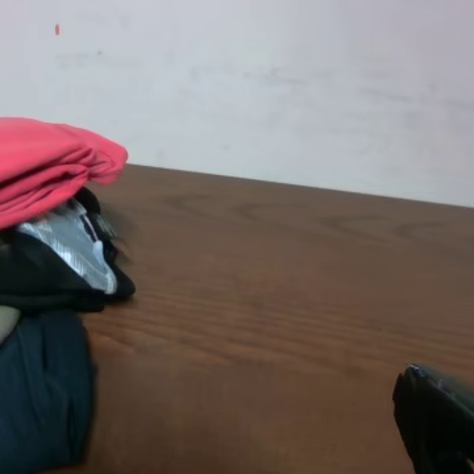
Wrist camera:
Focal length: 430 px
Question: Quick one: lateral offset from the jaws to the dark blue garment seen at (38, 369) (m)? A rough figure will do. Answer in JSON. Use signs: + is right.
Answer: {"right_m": -0.09}

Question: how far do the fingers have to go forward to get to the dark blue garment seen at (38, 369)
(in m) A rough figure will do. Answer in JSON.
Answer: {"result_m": 0.12}

